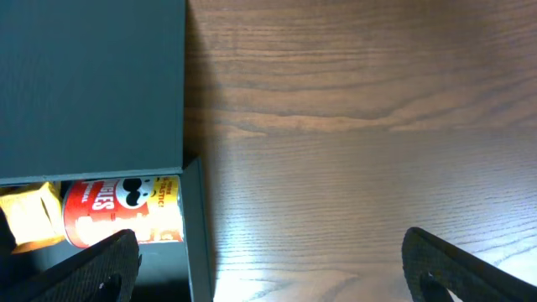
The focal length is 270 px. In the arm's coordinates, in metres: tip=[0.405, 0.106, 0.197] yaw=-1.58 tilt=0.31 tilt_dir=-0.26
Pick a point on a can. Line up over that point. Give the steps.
Can: pixel (121, 210)
Going straight down, the gripper lands at: (252, 158)
Error right in the picture ≈ -0.112 m
Error up in the picture ≈ -0.033 m
Picture right, in the arm's axes = (cos(yaw), sin(yaw)) = (cos(-1.58), sin(-1.58)) = (-0.009, -1.000)
Picture up, in the arm's axes = (-sin(yaw), cos(yaw)) = (1.000, -0.009)
Move = error right × picture right + error up × picture up = -0.112 × (-0.009, -1.000) + (-0.033) × (1.000, -0.009) = (-0.032, 0.112) m
Target = tip + move = (0.405, 0.106) + (-0.032, 0.112) = (0.373, 0.218) m
Distance to move = √((-0.032)² + 0.112²) = 0.116 m
Lined up before moving (within 0.02 m)? 0.116 ≥ 0.02, so no
